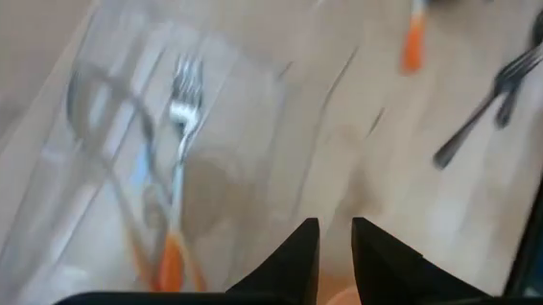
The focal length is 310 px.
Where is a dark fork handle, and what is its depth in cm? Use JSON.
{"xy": [506, 111], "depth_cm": 34.8}
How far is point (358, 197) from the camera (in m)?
0.287
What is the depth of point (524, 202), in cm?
36.2
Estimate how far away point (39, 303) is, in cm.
20.8
